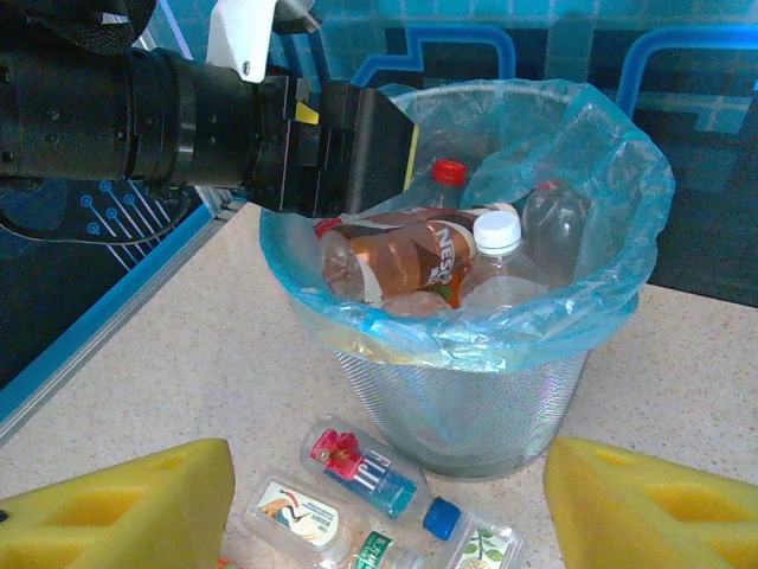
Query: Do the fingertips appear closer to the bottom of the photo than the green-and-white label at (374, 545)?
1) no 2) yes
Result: 1
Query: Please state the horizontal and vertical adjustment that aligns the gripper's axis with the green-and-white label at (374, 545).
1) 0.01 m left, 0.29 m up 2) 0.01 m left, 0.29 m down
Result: 2
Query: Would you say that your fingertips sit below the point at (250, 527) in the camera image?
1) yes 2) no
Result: 2
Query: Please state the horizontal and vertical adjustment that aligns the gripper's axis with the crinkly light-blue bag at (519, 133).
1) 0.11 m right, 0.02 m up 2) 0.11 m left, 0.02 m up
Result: 1
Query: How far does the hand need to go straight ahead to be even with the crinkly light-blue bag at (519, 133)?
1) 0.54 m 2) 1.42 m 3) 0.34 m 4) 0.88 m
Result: 3
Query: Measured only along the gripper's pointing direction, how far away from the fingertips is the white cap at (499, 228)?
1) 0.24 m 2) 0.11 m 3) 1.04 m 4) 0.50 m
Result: 1
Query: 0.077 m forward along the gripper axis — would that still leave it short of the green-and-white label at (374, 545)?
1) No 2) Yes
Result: 2
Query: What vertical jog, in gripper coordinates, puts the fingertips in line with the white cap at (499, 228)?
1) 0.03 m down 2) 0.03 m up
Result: 1
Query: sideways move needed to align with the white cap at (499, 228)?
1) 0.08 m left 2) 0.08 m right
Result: 2
